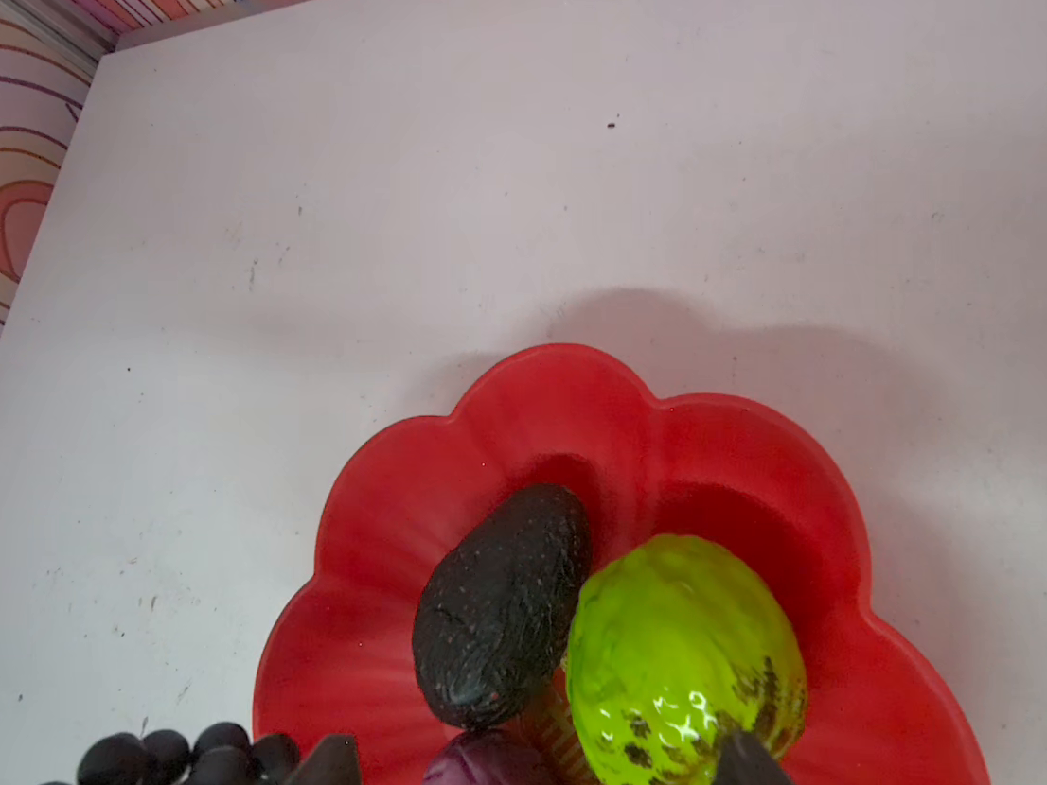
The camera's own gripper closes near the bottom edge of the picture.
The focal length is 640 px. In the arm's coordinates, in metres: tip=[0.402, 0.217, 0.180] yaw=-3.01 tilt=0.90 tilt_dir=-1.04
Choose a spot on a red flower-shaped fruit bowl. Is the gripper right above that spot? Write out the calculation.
Red flower-shaped fruit bowl: pixel (893, 724)
Going straight down, the gripper lands at: (678, 710)
Error right in the image ≈ 0.052 m
Error up in the image ≈ -0.006 m
Image right, in the arm's axes = (cos(yaw), sin(yaw)) = (cos(-3.01), sin(-3.01)) = (-0.991, -0.131)
Image up, in the arm's axes = (-sin(yaw), cos(yaw)) = (0.131, -0.991)
Move = error right × image right + error up × image up = 0.052 × (-0.991, -0.131) + (-0.006) × (0.131, -0.991) = (-0.052, -0.001) m
New position = tip + move = (0.402, 0.217) + (-0.052, -0.001) = (0.350, 0.216) m
Distance to move = √((-0.052)² + (-0.001)²) = 0.052 m
Lined up (within 0.02 m)? 0.052 ≥ 0.02, so no
